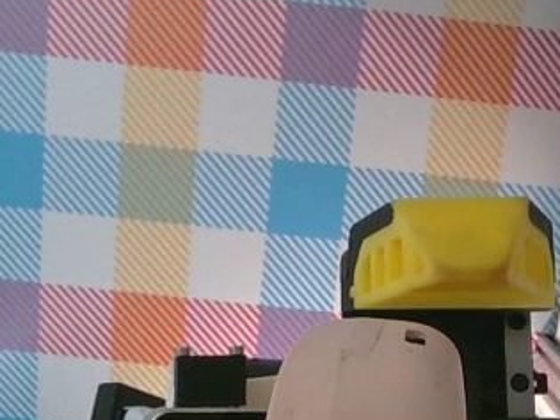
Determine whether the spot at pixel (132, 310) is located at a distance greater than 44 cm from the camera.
yes
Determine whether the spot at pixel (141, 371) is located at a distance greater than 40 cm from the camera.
yes
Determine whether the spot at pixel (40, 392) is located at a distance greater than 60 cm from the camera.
yes
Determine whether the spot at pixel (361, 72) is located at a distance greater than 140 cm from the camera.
no
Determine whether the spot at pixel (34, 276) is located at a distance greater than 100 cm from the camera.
no
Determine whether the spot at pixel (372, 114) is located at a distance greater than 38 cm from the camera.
yes
